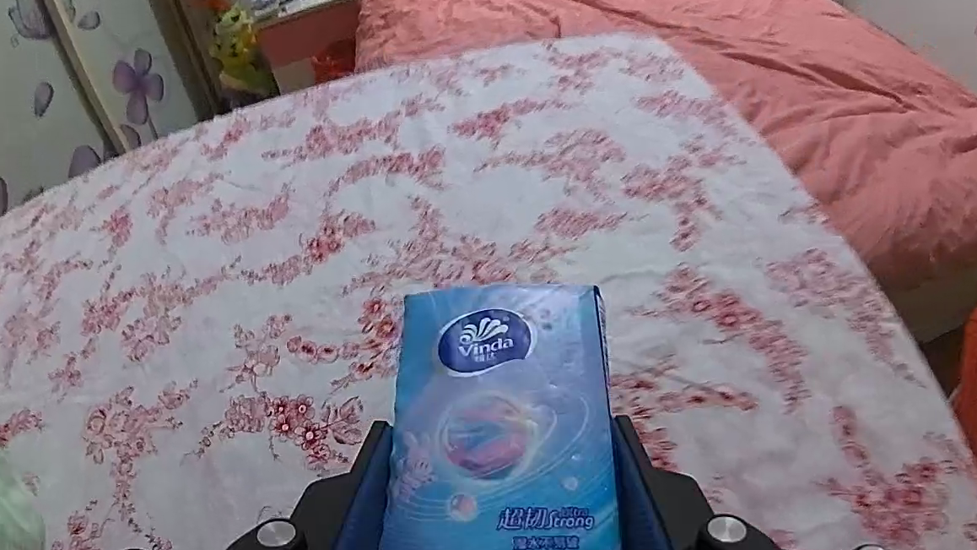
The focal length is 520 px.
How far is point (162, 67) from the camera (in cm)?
157.2
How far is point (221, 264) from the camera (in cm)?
22.8
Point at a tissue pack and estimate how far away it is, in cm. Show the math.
Position in the image: (502, 433)
Endpoints: (394, 425), (609, 425)
Span in pixels = 609 − 394 = 215 px
Actual span ≈ 4.3 cm
Depth = focal length × actual span / span in pixels = 520 × 4.3 / 215 = 10.4 cm
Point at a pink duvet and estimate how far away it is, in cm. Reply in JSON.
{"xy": [928, 178], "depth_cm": 58.2}
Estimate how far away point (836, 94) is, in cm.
77.3
